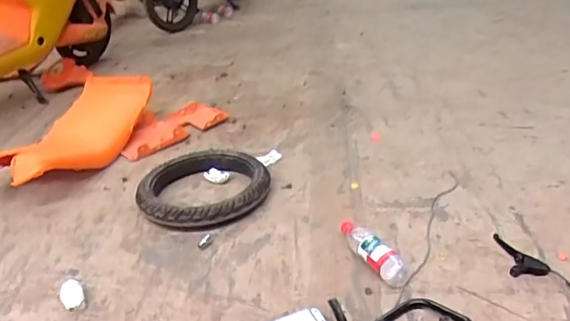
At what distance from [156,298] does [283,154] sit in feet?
1.969

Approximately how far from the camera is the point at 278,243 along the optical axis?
4.017 ft

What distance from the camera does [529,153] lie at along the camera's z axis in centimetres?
142.7

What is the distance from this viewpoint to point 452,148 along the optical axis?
1512mm

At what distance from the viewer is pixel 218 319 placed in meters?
1.034

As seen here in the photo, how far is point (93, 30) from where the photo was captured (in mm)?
2131

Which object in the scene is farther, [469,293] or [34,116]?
[34,116]

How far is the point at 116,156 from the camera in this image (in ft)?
5.303

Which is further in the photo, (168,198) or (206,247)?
(168,198)

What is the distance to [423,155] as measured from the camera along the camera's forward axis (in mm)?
1465

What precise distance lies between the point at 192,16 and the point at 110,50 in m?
0.450

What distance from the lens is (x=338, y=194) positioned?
138.3cm

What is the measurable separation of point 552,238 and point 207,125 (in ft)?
3.682

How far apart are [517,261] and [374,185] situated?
1.431 ft

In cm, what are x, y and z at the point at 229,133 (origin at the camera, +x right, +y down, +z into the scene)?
(-18.4, -8.9, 170.2)

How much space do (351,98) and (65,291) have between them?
1118mm

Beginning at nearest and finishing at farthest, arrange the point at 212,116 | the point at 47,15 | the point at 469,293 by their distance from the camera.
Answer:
1. the point at 469,293
2. the point at 212,116
3. the point at 47,15

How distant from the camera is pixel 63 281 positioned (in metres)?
1.154

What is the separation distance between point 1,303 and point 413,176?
1058mm

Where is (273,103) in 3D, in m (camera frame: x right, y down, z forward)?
(-0.038, -0.207, 1.827)

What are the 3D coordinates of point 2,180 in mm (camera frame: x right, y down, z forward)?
(-841, 62, 1543)

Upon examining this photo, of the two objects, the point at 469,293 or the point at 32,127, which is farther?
the point at 32,127

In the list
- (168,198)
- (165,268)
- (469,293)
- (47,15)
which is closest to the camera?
(469,293)
